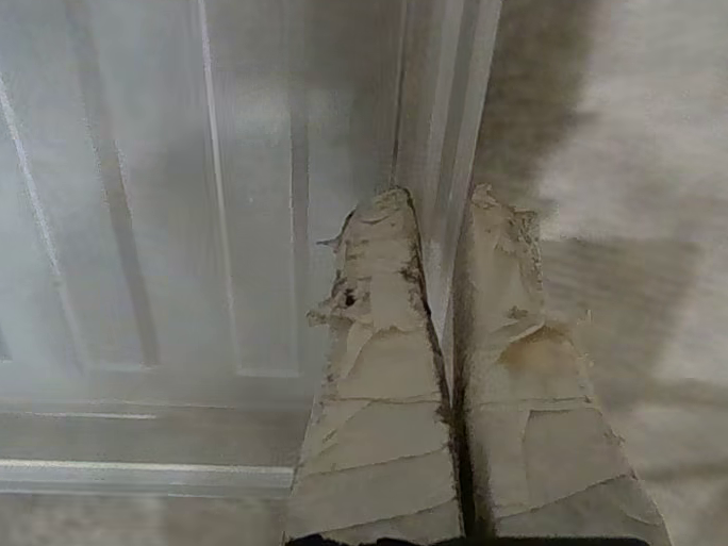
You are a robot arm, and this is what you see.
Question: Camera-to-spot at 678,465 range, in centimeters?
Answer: approximately 19.4 cm

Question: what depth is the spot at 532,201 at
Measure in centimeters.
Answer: approximately 13.3 cm

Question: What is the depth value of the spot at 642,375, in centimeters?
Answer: approximately 16.8 cm

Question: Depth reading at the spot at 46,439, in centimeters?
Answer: approximately 17.5 cm

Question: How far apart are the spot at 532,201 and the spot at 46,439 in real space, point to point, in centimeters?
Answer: approximately 13.3 cm

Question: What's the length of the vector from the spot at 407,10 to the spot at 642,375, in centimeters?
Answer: approximately 10.9 cm

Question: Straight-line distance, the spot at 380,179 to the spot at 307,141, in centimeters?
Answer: approximately 1.6 cm

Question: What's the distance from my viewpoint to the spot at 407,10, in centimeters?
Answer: approximately 10.8 cm

